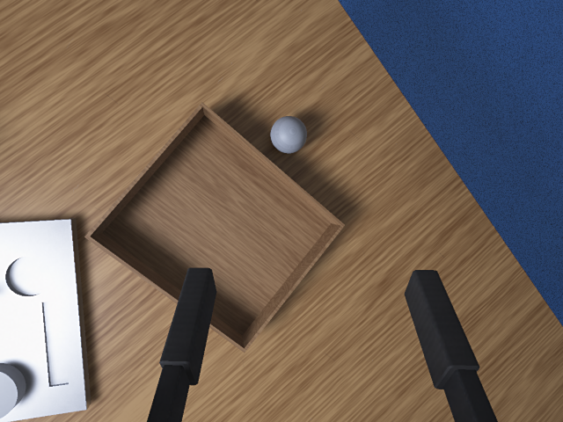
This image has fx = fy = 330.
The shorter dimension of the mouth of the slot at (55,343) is 1.8 centimetres.
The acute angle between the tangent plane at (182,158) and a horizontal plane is 0°.
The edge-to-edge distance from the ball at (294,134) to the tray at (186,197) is 1.8 centimetres.
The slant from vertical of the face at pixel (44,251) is 90°.
